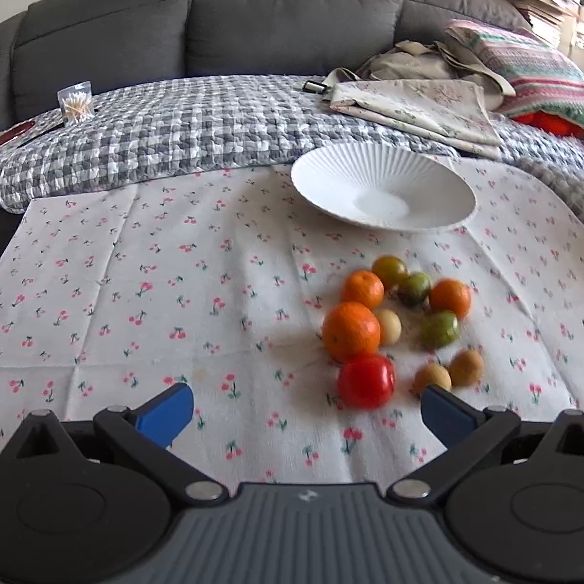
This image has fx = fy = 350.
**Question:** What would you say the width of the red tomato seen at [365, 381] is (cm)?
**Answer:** A gripper closing on the red tomato seen at [365, 381] needs an opening of about 3.8 cm.

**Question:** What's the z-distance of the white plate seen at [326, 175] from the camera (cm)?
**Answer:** The camera sees the white plate seen at [326, 175] at a depth of 41.1 cm.

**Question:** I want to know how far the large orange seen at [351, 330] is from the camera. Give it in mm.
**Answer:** The camera sees the large orange seen at [351, 330] at a depth of 235 mm.

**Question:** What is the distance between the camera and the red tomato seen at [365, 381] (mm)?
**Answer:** The depth of the red tomato seen at [365, 381] is 216 mm.

